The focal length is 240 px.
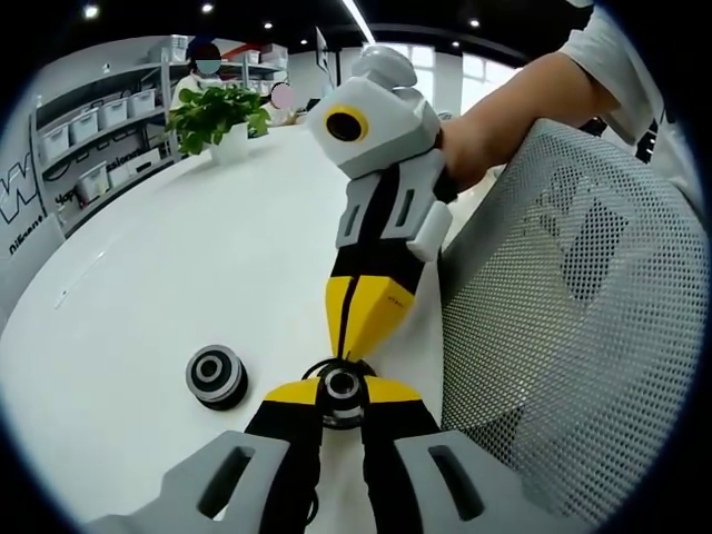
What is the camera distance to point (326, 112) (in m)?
0.119

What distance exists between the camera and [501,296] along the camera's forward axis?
162 millimetres

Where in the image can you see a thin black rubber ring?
(316, 367)

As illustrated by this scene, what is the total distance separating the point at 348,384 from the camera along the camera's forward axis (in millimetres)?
125

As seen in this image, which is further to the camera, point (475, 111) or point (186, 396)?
point (475, 111)

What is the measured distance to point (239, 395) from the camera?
121mm

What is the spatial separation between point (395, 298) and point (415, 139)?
9.1 centimetres

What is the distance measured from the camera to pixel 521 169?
0.157 meters

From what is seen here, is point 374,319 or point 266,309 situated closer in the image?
point 374,319

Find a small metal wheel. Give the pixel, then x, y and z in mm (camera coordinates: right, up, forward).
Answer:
(342,386), at (-6, -66, 125)

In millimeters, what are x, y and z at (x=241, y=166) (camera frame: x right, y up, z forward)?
(-316, 303, 579)

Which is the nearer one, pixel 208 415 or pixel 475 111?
pixel 208 415

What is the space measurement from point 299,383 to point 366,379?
0.032m

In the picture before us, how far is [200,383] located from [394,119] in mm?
194

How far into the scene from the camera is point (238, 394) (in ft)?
0.395

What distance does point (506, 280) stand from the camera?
0.162 meters

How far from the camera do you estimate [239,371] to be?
12.6cm

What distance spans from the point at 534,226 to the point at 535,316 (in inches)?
2.88

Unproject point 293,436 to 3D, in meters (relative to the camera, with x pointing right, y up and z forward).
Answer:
(-0.019, -0.053, 0.060)
